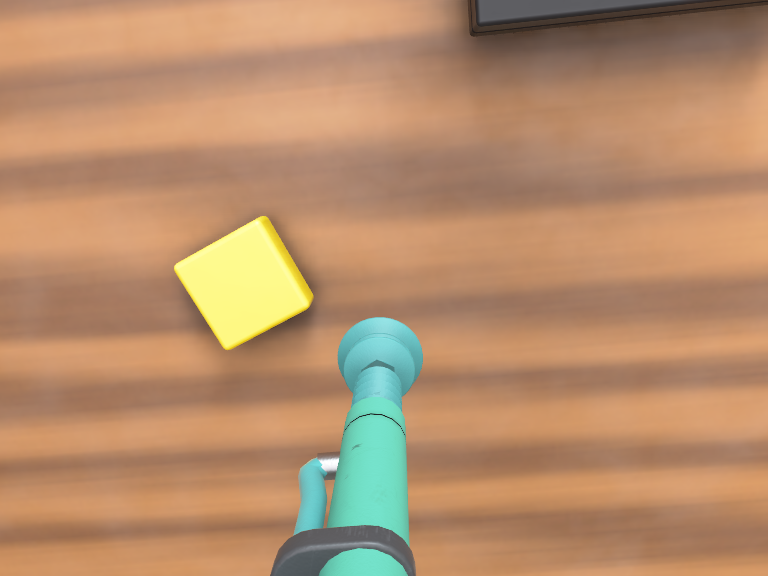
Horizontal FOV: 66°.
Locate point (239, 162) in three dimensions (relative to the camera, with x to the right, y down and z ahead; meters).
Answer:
(-0.071, -0.062, 0.294)

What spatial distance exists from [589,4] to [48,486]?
37.2cm

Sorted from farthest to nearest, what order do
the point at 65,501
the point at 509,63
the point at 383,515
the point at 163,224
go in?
the point at 65,501 > the point at 163,224 > the point at 509,63 > the point at 383,515

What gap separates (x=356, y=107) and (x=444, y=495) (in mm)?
214

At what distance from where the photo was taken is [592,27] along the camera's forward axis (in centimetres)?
27.6

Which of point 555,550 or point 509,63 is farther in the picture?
point 555,550

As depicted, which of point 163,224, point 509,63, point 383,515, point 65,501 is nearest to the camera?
point 383,515

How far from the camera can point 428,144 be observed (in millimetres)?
290

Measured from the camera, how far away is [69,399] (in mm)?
326

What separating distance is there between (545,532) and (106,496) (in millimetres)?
251

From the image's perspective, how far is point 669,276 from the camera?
0.303 metres

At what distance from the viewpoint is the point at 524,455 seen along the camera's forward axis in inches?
12.92

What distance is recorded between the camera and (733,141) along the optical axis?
0.940 ft

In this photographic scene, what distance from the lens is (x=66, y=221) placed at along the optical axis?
30.3cm

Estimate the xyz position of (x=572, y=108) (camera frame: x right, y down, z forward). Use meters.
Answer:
(0.090, -0.086, 0.285)

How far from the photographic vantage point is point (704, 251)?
0.299 m

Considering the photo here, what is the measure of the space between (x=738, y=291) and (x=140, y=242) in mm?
306

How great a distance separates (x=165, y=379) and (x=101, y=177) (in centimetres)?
11.0

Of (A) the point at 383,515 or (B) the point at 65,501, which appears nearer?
(A) the point at 383,515

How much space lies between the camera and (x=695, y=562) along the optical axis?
34.2cm

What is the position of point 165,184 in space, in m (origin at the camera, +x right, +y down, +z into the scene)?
(-0.109, -0.052, 0.298)

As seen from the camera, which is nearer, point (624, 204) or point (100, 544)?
point (624, 204)

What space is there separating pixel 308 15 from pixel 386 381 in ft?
0.597
